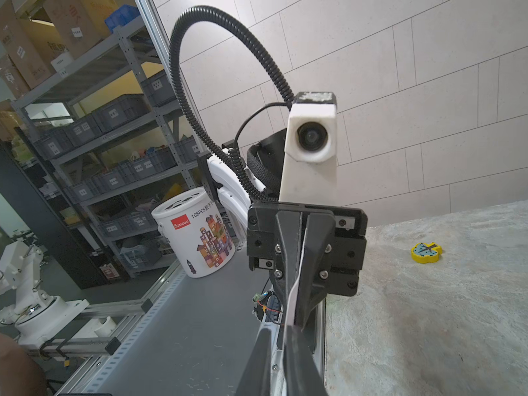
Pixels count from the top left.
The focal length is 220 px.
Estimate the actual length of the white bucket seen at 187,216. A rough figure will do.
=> Around 26 cm long.
